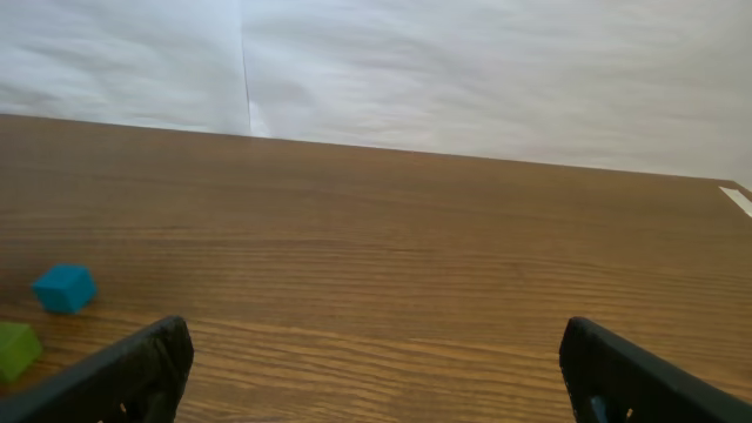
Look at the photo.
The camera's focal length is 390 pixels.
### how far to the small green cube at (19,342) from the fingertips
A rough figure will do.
29 cm

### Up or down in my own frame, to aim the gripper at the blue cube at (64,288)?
down

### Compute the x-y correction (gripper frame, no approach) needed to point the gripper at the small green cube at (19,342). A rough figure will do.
left 24 cm and down 12 cm

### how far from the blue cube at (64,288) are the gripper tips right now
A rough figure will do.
31 cm

